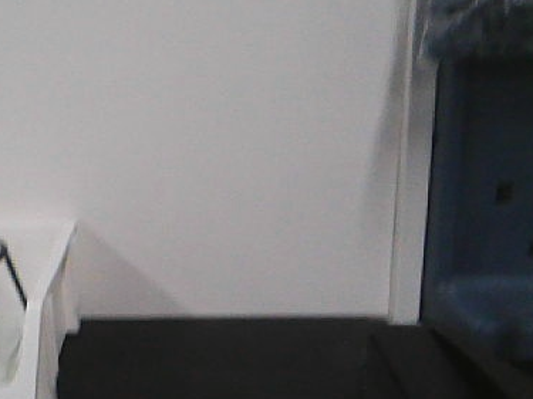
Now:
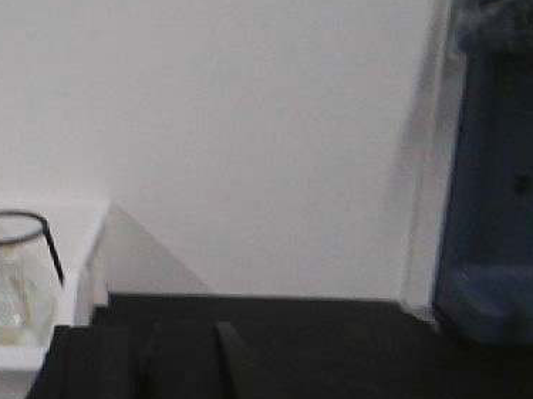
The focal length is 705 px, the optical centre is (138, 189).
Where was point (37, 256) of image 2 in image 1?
[1, 282]
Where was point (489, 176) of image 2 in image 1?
[469, 184]
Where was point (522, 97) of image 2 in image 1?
[499, 100]
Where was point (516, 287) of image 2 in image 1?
[502, 298]
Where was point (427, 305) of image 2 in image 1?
[415, 320]
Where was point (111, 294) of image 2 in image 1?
[83, 319]
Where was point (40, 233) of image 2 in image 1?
[0, 258]
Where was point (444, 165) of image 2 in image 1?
[422, 173]
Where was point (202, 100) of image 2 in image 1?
[170, 112]
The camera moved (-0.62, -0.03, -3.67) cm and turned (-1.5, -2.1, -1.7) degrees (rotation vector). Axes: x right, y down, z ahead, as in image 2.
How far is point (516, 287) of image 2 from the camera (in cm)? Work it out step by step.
In image 1: (502, 298)
Lens distortion: small
Corrected for the turn = (502, 298) rotated by (1.5, 2.1, 1.7) degrees = (531, 292)
Parallax in x = 531 − 516 = 15 px
Pixels from centre = 531 − 138 = 393 px
Depth = (focal length × move right − pixels from centre × move ahead) ÷ parallax = (705 × (-0.62) − 393 × (-3.67)) ÷ 15 = (-437.1 − (-1442.31)) ÷ 15 = 1005.21 ÷ 15 = 67.0 cm
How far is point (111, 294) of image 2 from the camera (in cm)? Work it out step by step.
In image 1: (83, 319)
Lens distortion: small
Corrected for the turn = (83, 319) rotated by (1.5, 2.1, 1.7) degrees = (106, 298)
Parallax in x = 106 − 111 = -5 px, too small to triangulate
Depth ≈ 77.3 cm
